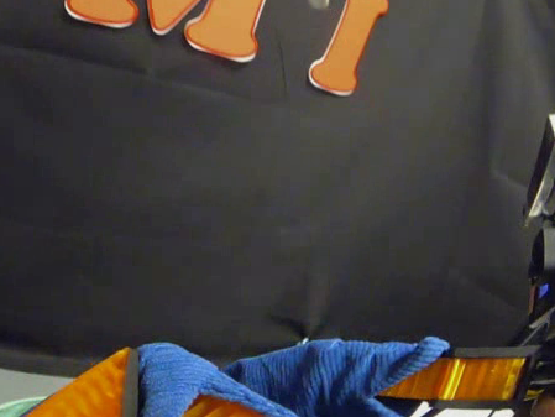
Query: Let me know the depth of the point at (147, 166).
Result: I'd say 63.5 centimetres.
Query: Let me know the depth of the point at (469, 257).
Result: I'd say 125.7 centimetres.
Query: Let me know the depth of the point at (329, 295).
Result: I'd say 105.8 centimetres.
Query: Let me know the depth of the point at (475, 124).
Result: I'd say 94.5 centimetres.
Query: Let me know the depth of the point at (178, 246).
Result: I'd say 74.0 centimetres.
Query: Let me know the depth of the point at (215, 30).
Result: I'd say 59.1 centimetres.
